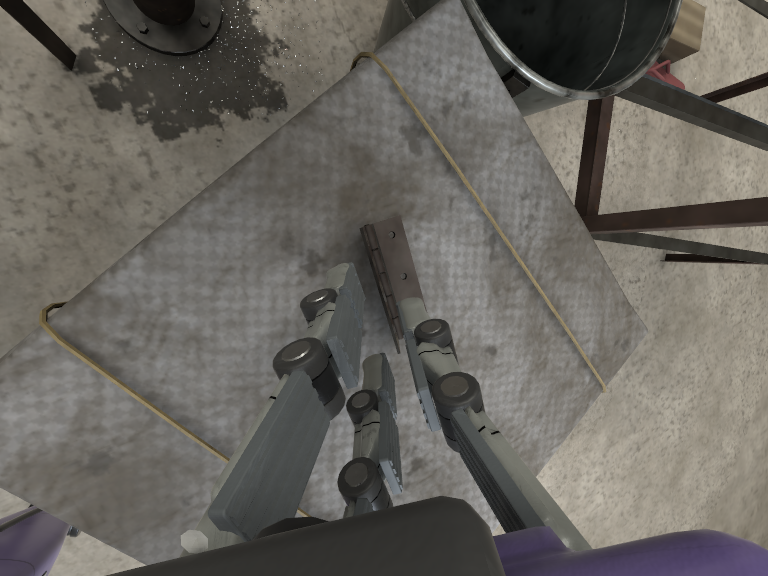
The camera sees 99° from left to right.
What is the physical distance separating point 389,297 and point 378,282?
1.01 inches

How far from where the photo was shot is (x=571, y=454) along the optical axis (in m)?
1.009

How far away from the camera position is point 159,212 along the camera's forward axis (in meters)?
0.581

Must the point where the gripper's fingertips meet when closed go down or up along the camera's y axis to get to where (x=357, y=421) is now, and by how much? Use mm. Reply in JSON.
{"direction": "down", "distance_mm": 33}

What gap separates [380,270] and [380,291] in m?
0.022

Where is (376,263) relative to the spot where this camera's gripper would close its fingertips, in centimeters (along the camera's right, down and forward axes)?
(-0.8, -4.0, 4.7)

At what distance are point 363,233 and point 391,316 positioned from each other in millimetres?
58

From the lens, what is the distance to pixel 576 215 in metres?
0.256

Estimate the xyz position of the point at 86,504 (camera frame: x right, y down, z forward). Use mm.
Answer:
(-152, 110, 166)

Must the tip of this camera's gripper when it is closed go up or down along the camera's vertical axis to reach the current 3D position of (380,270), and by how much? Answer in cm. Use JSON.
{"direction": "up", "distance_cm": 3.6}

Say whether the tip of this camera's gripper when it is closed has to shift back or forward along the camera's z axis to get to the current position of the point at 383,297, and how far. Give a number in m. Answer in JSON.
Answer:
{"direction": "forward", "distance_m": 0.030}

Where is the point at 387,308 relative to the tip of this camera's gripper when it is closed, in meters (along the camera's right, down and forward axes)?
(-0.001, -0.014, 0.036)

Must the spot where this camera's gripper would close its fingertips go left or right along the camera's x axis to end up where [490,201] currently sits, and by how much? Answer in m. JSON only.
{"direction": "right", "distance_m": 0.071}

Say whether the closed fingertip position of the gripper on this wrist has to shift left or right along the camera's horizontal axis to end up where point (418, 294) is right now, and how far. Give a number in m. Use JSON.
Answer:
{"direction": "right", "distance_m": 0.020}

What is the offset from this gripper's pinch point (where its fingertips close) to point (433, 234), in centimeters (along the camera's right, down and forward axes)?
(3.0, -6.1, 6.3)

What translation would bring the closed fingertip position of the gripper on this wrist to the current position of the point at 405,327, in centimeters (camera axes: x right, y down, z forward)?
(0.6, -0.8, -1.1)

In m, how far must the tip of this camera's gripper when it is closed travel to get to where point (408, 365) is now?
0.074

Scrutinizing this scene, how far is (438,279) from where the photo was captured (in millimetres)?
221

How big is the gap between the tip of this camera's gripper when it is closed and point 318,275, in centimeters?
6.7

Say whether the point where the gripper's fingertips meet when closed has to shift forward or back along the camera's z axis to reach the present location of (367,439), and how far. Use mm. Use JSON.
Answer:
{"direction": "back", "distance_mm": 24}
